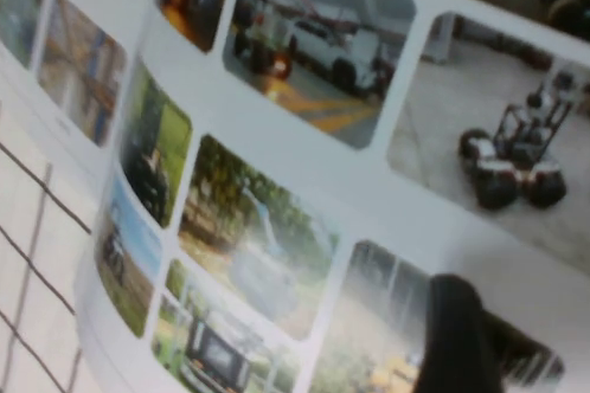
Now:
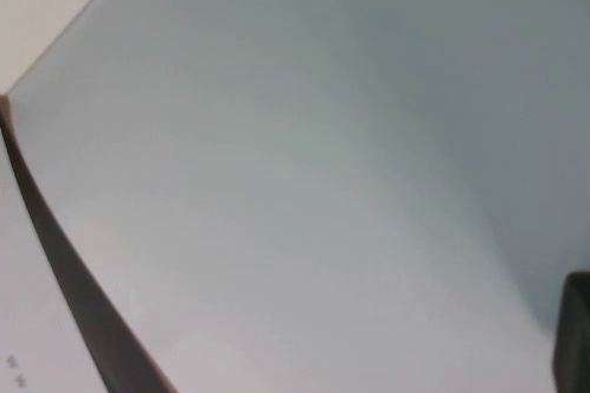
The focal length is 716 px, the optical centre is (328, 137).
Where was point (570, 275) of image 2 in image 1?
on the gripper
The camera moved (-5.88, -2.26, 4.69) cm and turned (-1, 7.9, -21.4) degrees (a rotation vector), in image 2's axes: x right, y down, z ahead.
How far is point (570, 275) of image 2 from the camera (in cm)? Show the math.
Match in image 1: it moves with the camera, so can't triangulate
Depth ≈ 11.5 cm
